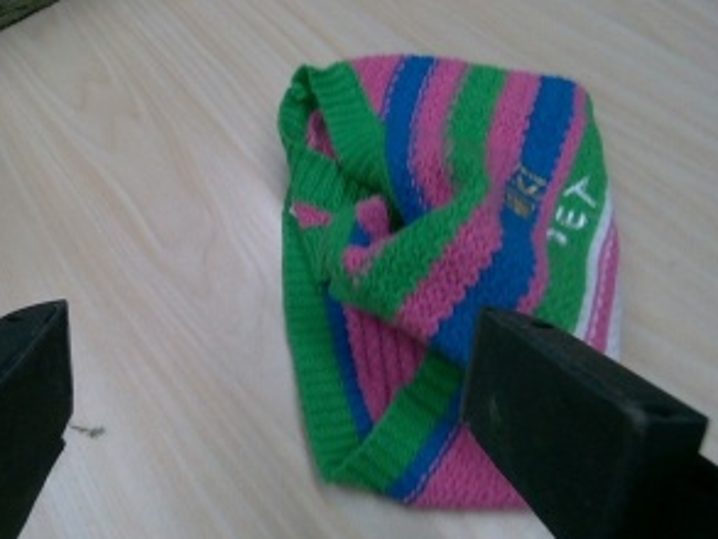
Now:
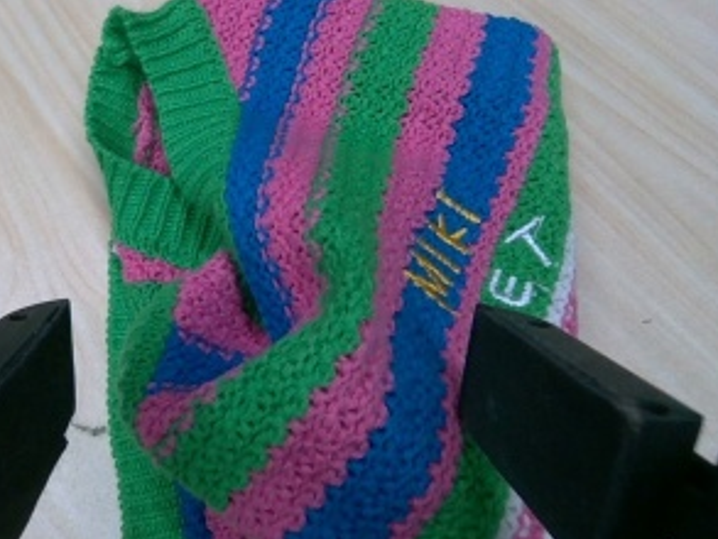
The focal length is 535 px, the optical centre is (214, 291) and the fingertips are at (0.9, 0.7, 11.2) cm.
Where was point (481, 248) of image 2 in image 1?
[549, 196]
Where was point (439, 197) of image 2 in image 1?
[518, 168]
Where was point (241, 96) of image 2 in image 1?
[379, 119]
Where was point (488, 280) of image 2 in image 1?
[555, 213]
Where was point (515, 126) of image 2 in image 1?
[565, 130]
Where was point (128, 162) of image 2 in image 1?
[309, 151]
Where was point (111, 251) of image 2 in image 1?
[286, 215]
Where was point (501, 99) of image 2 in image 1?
[554, 119]
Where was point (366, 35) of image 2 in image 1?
[461, 85]
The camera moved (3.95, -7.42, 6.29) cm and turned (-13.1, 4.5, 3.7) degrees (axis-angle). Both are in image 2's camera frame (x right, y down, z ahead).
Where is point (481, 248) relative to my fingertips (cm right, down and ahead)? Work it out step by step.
In image 1: (549, 196)
Lens distortion: small
Corrected for the turn = (549, 196) rotated by (13.1, -4.5, -3.7) degrees = (504, 48)
Shift in y = 48 − 248 = -200 px
Pixels from centre = 48 − 291 = -243 px
Depth = (focal length × move down − pixels from centre × move ahead) / shift = (535 × (-7.42) − (-243) × 6.29) / (-200) = (-3969.7 − (-1528.47)) / (-200) = -2441.23 / (-200) = 12.2 cm
Right of the camera = (x − centre x) × depth / focal length = (481 − 214) × 12.2 / 535 = 6.1 cm
Down from the camera = (y − centre y) × depth / focal length = (248 − 291) × 12.2 / 535 = -1.0 cm
From the fingertips = (right, down, depth) − fingertips = (6.1, -1.0, 12.2) − (0.9, 0.7, 11.2) = (5.2, -1.7, 1.0) cm
Between the fingers? no
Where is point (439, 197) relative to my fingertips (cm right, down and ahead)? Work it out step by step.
In image 1: (518, 168)
Lens distortion: small
Corrected for the turn = (518, 168) rotated by (13.1, -4.5, -3.7) degrees = (475, 18)
Shift in y = 18 − 197 = -179 px
Pixels from centre = 18 − 291 = -273 px
Depth = (focal length × move down − pixels from centre × move ahead) / shift = (535 × (-7.42) − (-273) × 6.29) / (-179) = (-3969.7 − (-1717.17)) / (-179) = -2252.53 / (-179) = 12.6 cm
Right of the camera = (x − centre x) × depth / focal length = (439 − 214) × 12.6 / 535 = 5.3 cm
Down from the camera = (y − centre y) × depth / focal length = (197 − 291) × 12.6 / 535 = -2.2 cm
From the fingertips = (right, down, depth) − fingertips = (5.3, -2.2, 12.6) − (0.9, 0.7, 11.2) = (4.4, -2.9, 1.4) cm
Between the fingers? no
